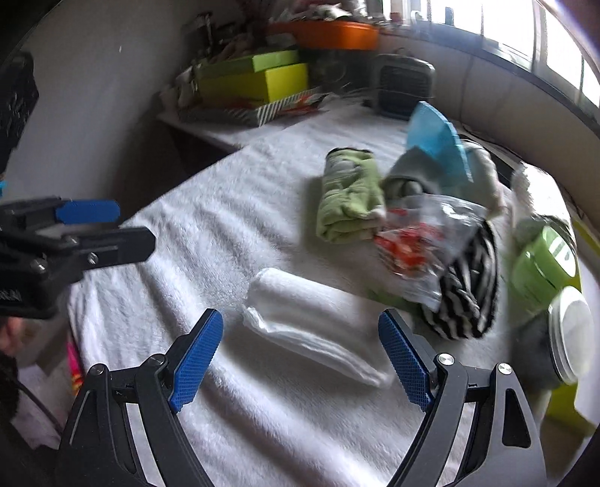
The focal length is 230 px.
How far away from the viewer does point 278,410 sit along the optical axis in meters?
0.111

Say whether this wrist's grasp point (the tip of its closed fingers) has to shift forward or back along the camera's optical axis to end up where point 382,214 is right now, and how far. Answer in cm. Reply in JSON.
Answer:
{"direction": "forward", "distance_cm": 2.7}

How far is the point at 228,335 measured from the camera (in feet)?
0.474

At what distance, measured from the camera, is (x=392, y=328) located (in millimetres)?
97

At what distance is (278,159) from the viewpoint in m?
0.275

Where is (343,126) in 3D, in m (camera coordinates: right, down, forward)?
(0.073, -0.202, 0.329)

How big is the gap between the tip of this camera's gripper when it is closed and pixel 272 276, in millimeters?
30

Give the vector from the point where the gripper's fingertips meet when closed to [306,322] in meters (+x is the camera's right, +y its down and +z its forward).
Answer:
(0.003, 0.004, -0.003)

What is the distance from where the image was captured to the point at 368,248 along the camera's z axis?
18.0 cm

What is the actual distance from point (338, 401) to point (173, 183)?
42.92 inches

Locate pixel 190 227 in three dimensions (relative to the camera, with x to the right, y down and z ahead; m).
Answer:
(-0.108, -0.024, 0.212)

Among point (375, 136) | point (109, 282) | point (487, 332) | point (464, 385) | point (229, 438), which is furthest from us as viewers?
point (375, 136)

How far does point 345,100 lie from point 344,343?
1.671 ft

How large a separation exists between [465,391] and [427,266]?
0.254ft

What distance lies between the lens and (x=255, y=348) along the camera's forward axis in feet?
0.454

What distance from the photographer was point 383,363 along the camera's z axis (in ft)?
0.367

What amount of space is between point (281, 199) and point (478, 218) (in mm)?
175

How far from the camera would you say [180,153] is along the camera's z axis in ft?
2.825

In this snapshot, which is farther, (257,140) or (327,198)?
(257,140)

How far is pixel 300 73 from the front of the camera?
1.373ft

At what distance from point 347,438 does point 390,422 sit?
1.08 inches

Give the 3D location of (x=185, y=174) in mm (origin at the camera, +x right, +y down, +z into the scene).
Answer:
(-530, -361, 945)

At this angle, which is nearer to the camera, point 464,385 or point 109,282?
point 464,385

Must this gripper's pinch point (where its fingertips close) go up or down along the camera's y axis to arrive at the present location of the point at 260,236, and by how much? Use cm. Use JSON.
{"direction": "up", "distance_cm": 4.9}

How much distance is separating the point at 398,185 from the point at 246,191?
15.5cm

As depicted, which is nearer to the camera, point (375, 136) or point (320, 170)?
point (320, 170)

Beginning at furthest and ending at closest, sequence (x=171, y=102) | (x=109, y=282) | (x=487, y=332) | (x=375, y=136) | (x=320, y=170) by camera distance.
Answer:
(x=171, y=102) → (x=375, y=136) → (x=320, y=170) → (x=109, y=282) → (x=487, y=332)
